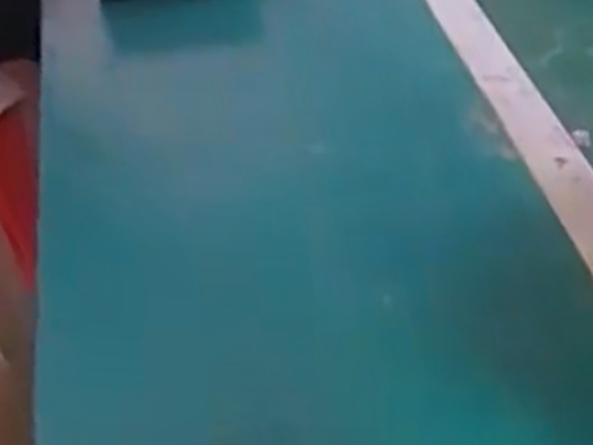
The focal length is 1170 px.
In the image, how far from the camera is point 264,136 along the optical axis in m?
0.767

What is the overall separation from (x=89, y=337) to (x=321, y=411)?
0.139 metres

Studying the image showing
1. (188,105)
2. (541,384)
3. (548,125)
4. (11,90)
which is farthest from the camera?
(11,90)

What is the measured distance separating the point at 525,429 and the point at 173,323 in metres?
0.204

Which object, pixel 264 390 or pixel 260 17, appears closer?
pixel 264 390

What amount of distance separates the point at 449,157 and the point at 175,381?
0.226 m

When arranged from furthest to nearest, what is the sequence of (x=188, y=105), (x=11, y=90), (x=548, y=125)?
1. (x=11, y=90)
2. (x=188, y=105)
3. (x=548, y=125)

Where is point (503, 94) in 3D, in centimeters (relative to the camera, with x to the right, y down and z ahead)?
(14.3, -8.8, 79.5)

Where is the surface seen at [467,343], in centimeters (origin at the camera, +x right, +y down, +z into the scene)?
(9.0, 6.4, 60.7)

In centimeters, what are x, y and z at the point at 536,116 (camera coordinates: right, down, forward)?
(15.6, -7.0, 74.9)

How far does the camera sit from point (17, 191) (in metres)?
1.400

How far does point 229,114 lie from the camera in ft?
2.628

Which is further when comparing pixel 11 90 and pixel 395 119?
pixel 11 90

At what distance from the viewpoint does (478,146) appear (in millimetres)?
731

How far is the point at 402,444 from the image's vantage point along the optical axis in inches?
21.86

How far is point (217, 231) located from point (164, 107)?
16.0cm

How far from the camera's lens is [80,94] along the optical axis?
34.11 inches

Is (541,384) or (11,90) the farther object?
(11,90)

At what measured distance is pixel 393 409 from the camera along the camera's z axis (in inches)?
22.63

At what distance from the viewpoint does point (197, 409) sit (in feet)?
1.951

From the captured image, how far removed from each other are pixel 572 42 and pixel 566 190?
235 mm

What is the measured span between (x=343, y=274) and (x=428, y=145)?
11.6 centimetres

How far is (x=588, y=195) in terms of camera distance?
0.676 m
